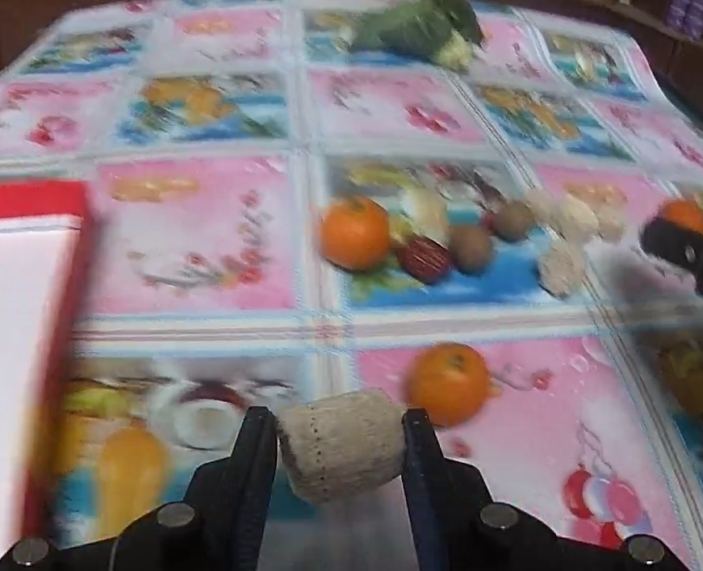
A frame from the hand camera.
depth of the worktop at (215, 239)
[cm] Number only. 25
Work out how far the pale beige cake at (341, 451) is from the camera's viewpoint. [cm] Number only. 12
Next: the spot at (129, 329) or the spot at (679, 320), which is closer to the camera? spot at (129, 329)
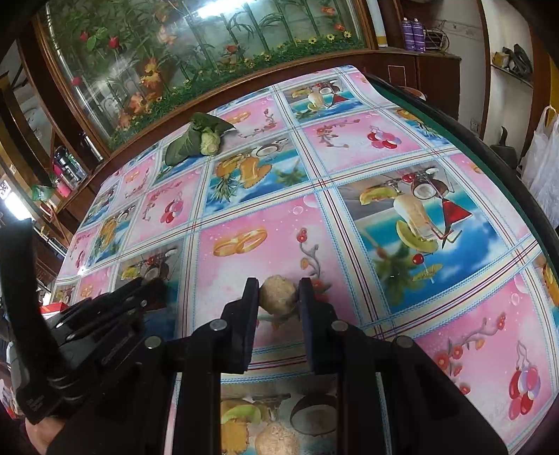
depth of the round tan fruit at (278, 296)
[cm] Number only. 11
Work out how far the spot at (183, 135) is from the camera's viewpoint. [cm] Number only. 36
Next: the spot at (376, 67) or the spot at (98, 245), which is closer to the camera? spot at (98, 245)
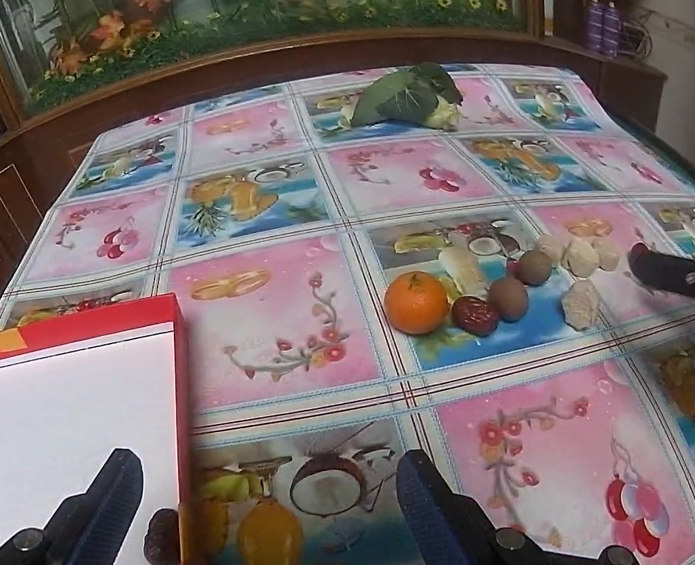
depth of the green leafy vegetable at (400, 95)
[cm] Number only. 45
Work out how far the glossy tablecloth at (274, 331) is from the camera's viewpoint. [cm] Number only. 24
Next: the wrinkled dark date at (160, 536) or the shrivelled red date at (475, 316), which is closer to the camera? wrinkled dark date
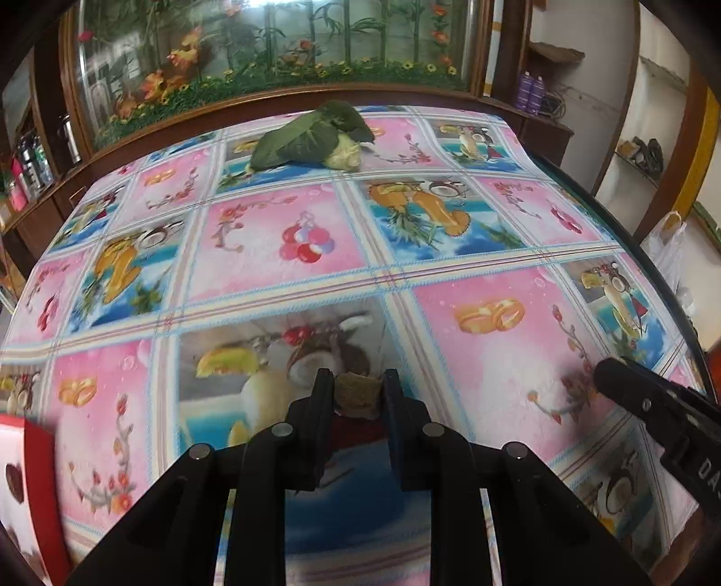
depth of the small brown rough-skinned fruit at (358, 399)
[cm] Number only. 12
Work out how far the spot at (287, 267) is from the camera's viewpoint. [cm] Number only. 18
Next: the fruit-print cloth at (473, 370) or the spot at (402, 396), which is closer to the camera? spot at (402, 396)
